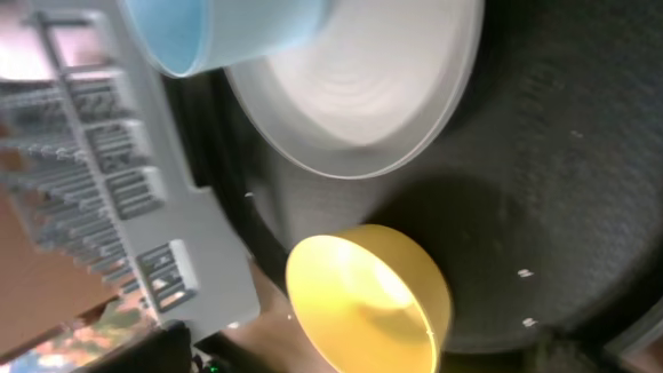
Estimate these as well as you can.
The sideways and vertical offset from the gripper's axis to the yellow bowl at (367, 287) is 0.3 cm right and 10.7 cm down.
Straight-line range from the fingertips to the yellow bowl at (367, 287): 19.6 cm.
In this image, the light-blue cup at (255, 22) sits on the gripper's left.
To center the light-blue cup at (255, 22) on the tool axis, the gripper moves 5.3 cm left and 7.7 cm up.
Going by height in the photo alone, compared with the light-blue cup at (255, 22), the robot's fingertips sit lower.
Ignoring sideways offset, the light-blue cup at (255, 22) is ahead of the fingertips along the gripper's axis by 12.7 cm.
